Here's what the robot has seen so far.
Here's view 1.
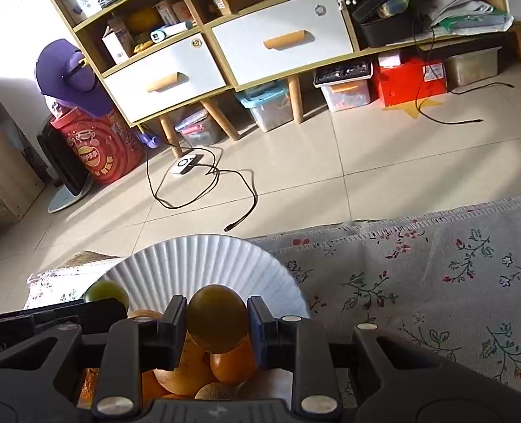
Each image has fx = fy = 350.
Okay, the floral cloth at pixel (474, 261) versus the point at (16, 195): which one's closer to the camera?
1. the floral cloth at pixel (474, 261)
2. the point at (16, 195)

1. the floral cloth at pixel (474, 261)

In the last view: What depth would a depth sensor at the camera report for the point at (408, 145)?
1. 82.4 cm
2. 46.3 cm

1. 82.4 cm

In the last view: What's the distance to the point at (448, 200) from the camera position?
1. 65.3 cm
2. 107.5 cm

1. 65.3 cm

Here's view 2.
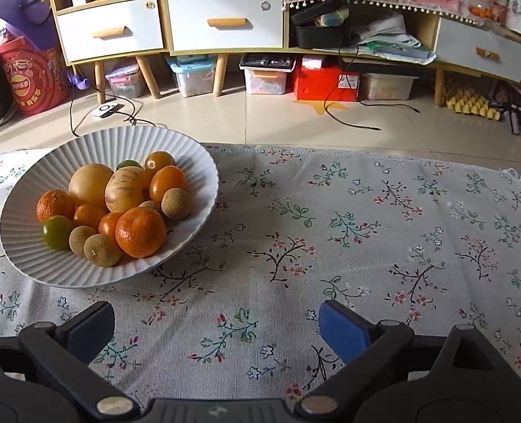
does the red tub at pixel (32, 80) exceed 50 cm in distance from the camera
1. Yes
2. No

1. Yes

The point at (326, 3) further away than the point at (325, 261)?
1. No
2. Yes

2. Yes

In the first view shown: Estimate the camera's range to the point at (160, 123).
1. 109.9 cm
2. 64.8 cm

1. 109.9 cm

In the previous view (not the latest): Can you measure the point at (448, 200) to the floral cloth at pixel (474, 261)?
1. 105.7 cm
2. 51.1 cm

2. 51.1 cm

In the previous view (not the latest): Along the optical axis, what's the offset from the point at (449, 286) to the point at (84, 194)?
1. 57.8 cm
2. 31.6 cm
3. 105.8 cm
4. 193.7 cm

3. 105.8 cm

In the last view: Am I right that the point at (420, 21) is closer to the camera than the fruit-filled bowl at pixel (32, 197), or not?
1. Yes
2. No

2. No

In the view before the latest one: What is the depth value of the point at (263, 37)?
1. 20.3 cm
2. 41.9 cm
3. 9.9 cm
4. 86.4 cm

4. 86.4 cm

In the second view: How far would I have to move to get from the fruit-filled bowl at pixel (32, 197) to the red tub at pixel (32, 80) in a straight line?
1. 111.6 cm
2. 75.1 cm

1. 111.6 cm

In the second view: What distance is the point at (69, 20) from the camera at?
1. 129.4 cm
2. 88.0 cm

2. 88.0 cm

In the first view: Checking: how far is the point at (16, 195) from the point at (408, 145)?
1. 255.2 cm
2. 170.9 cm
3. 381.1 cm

2. 170.9 cm

